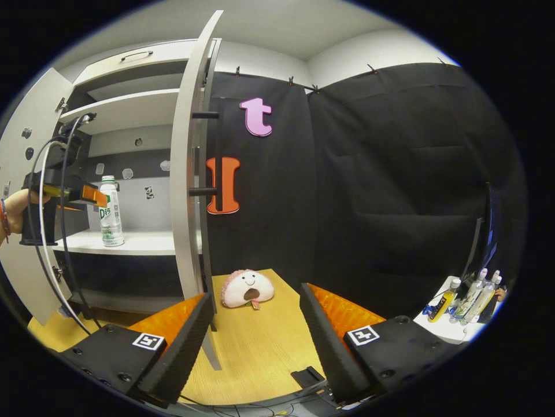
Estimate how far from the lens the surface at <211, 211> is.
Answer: 894 mm
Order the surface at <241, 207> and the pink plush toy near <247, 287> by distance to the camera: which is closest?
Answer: the pink plush toy near <247, 287>
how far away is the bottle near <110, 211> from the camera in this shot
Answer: 331 mm
